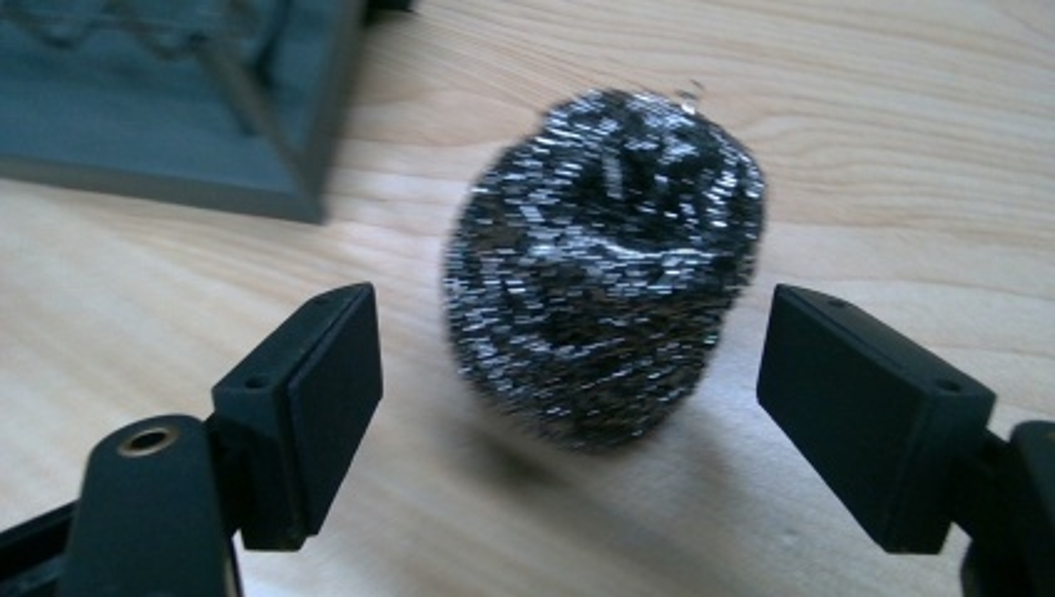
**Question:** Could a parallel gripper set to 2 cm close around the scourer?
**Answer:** No.

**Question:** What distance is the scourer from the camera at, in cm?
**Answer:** The scourer is at a depth of 7.8 cm.

